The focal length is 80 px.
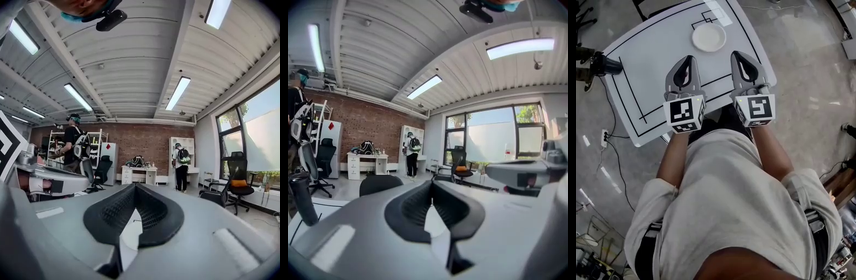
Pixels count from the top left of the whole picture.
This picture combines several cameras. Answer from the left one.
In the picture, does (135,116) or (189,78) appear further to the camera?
(135,116)

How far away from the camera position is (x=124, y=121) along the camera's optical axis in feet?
10.64

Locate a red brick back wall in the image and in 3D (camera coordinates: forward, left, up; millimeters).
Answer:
[141,143], at (3316, -56, -145)

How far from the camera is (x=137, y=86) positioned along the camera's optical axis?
6.251ft

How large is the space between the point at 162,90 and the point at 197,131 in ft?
8.03

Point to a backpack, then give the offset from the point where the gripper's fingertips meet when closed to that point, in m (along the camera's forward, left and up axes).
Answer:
(181,162), offset (2.017, -1.159, -0.551)

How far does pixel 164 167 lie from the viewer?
3.10 meters

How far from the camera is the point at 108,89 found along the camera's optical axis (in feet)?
6.43

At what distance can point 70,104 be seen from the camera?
8.102 ft

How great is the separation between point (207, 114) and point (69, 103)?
16.950 ft

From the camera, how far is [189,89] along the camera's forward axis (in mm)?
1850

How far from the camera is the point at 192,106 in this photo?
254.4 centimetres

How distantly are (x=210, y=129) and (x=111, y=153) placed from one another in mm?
3533

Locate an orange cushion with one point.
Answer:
(239, 183)

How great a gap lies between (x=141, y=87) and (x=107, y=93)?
1.01 metres

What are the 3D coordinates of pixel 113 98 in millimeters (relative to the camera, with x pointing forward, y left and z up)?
(2396, 850, 1319)

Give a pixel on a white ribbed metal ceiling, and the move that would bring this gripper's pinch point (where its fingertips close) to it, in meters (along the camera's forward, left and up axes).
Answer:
[125, 65], offset (1.232, 0.266, 1.559)

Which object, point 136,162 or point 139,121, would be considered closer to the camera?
point 136,162

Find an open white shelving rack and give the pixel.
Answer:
[50,146]

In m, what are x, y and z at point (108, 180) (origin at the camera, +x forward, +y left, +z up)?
(2.489, 1.051, -1.371)

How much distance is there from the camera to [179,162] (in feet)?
7.24

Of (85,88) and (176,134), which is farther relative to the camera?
(176,134)
